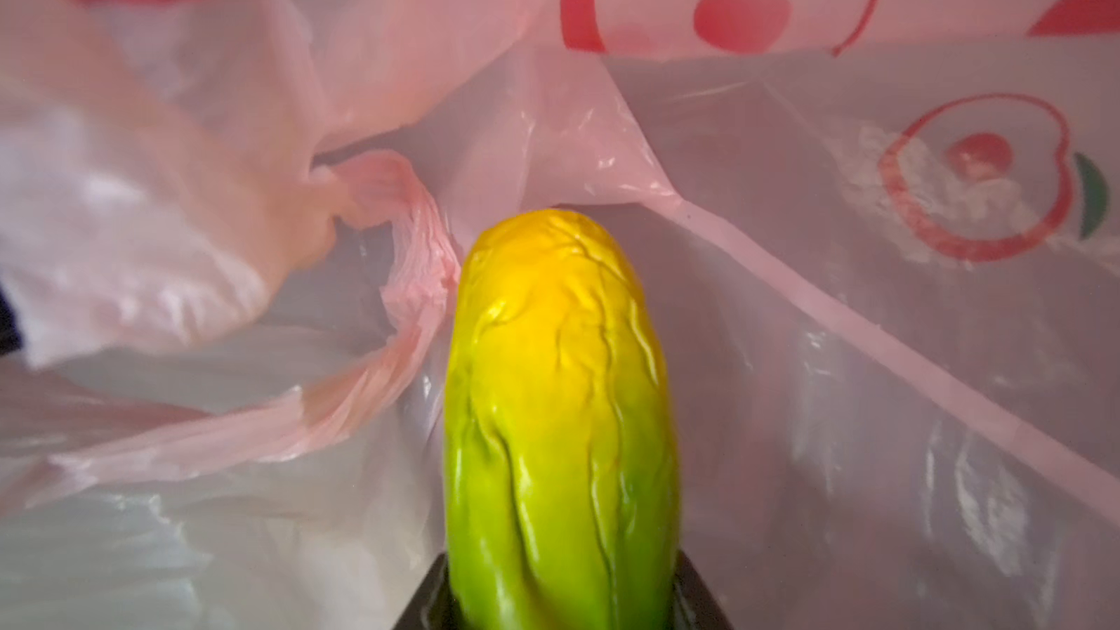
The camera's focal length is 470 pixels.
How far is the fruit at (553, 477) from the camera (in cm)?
8.0
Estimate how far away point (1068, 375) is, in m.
0.177
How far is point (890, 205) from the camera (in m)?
0.202
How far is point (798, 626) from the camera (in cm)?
15.9
